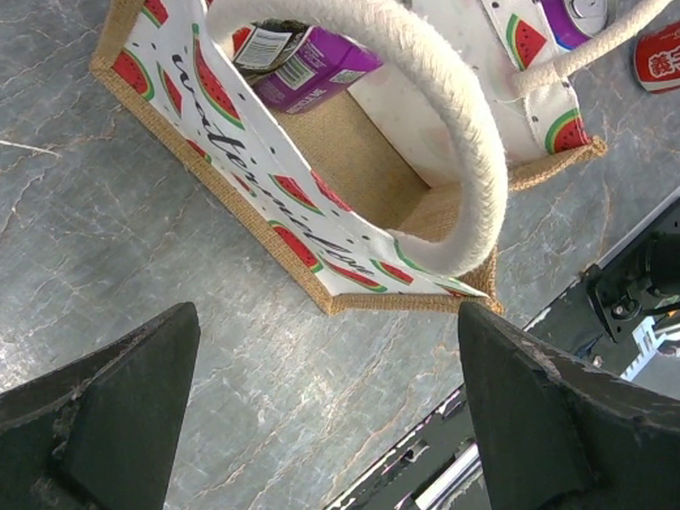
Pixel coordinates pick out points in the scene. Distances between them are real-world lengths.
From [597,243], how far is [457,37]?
0.299 m

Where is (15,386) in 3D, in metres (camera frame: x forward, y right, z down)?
(0.275, -0.178, 0.072)

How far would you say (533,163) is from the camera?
0.278 meters

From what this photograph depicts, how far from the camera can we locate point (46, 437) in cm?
7.0

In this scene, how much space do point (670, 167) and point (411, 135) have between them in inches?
14.65

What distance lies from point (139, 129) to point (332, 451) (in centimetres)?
25.3

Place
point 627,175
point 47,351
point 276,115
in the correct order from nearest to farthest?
point 47,351 → point 276,115 → point 627,175

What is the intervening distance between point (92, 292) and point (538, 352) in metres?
0.265

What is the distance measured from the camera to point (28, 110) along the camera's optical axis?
27.9cm

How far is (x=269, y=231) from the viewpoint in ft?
1.085

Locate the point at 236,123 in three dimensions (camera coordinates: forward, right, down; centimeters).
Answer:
(20.7, -4.2, -5.4)

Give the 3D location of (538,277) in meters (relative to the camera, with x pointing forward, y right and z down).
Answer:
(0.463, 0.179, 0.020)

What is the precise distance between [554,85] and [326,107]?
0.517 ft

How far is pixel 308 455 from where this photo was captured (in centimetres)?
35.6

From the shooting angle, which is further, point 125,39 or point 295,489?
point 295,489

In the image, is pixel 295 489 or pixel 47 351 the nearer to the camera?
pixel 47 351

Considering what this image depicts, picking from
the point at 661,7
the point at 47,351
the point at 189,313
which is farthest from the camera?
the point at 47,351

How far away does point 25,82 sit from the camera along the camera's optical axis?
278mm

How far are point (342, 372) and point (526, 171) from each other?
190 mm

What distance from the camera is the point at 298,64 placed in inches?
10.62

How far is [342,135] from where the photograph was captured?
0.368m

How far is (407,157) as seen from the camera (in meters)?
0.377

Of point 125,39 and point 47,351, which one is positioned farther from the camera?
point 47,351
